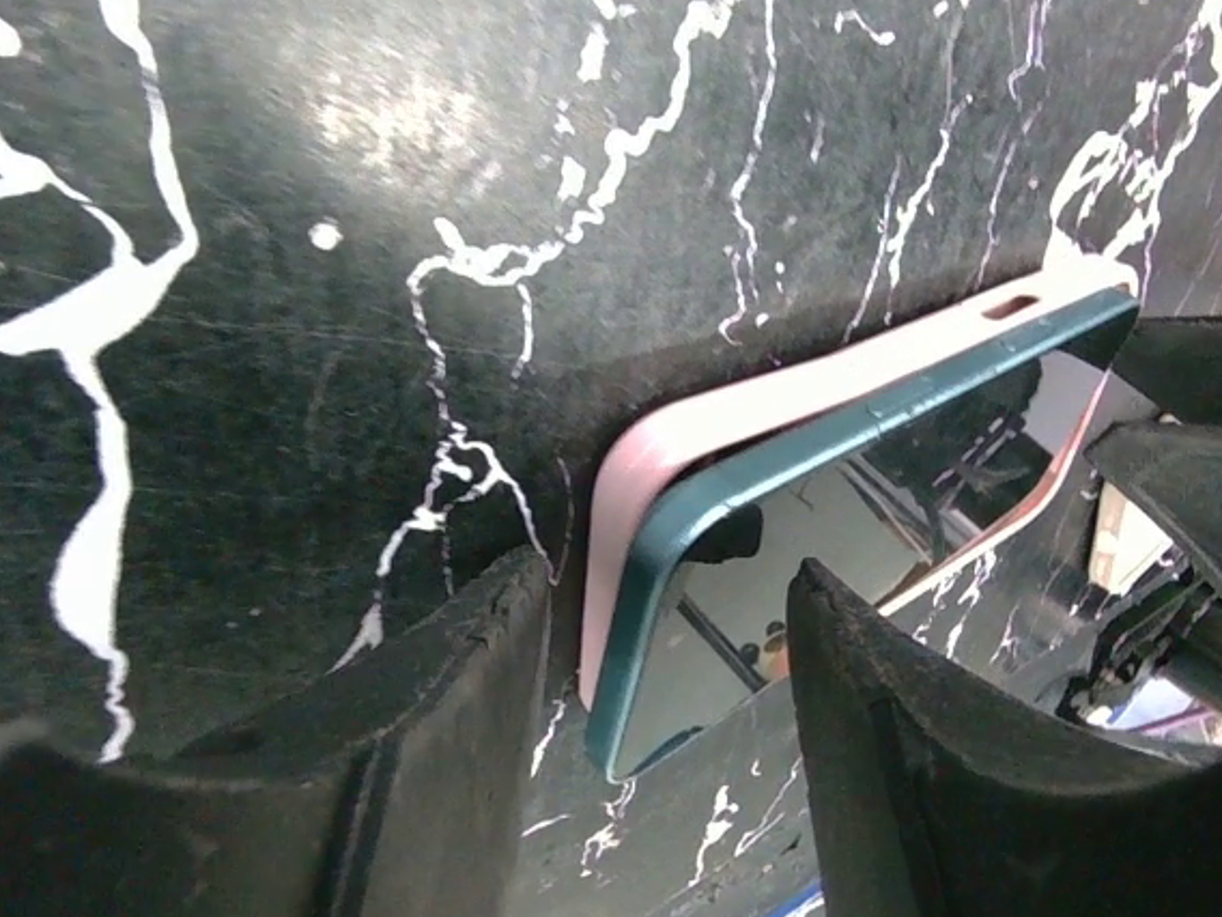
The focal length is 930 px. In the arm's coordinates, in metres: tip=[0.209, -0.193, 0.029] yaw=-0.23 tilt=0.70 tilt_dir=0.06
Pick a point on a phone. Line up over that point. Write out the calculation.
Phone: at (893, 487)
Spot straight below the gripper: (663, 569)
Gap right in the image ≈ 0.047 m
Gap up in the image ≈ -0.003 m
Image right, in the arm's axes = (cos(yaw), sin(yaw)) = (cos(-0.23), sin(-0.23)) = (0.974, -0.228)
Image up, in the arm's axes = (-sin(yaw), cos(yaw)) = (0.228, 0.974)
Move = gap right * image right + gap up * image up = 0.047 * (0.974, -0.228) + (-0.003) * (0.228, 0.974) = (0.045, -0.014) m
Goal = tip + move = (0.209, -0.193) + (0.045, -0.014) = (0.254, -0.207) m
Distance to move = sqrt(0.045^2 + (-0.014)^2) = 0.047 m
Lined up before the move (within 0.02 m)? 0.047 >= 0.02, so no
